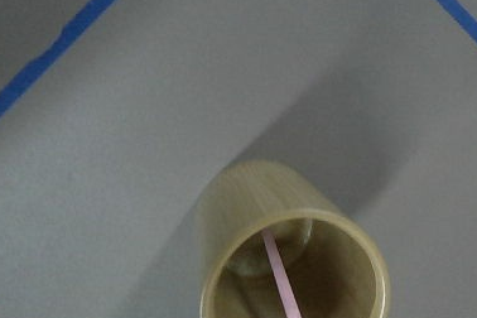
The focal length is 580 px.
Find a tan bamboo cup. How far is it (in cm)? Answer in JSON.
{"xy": [312, 232], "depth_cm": 36.5}
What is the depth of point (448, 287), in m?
0.405
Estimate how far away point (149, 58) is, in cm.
35.2
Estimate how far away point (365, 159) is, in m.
0.386
